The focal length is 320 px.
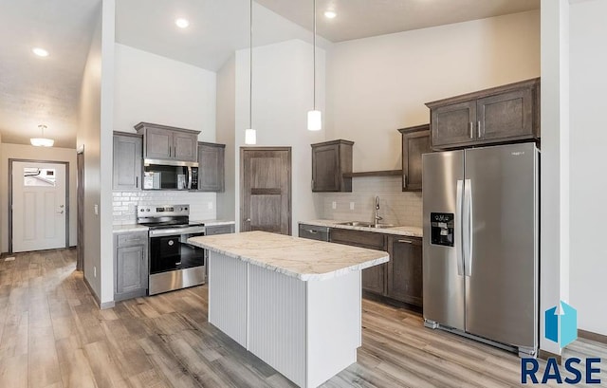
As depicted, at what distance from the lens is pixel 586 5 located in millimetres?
2986

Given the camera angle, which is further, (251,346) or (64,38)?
(64,38)

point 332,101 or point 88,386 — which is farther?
point 332,101

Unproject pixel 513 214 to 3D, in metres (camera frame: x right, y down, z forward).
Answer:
(1.75, 0.17, 2.65)

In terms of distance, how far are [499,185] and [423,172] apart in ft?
2.37

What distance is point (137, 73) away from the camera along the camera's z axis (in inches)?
189

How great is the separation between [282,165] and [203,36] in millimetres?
2143

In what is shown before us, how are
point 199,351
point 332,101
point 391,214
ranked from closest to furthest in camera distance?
1. point 199,351
2. point 391,214
3. point 332,101

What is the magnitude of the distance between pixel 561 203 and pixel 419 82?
2.34m

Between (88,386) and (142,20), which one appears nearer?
(88,386)

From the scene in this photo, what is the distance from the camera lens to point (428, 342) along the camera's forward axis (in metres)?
2.89

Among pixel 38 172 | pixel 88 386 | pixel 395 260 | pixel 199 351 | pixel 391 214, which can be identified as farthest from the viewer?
pixel 38 172

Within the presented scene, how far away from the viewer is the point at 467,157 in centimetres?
292

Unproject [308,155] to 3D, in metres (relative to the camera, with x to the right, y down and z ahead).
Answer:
(0.08, -0.63, 5.13)

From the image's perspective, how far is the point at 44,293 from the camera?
429 cm

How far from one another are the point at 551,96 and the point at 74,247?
32.2 ft

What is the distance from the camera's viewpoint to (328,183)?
4.90m

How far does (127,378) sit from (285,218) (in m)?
2.95

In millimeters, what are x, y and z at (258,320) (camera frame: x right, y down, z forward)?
(-354, 992, 2510)

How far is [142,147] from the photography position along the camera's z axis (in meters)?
4.41

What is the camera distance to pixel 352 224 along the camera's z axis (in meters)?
4.66

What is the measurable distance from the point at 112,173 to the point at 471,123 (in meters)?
4.02

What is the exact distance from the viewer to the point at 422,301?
3.47 m
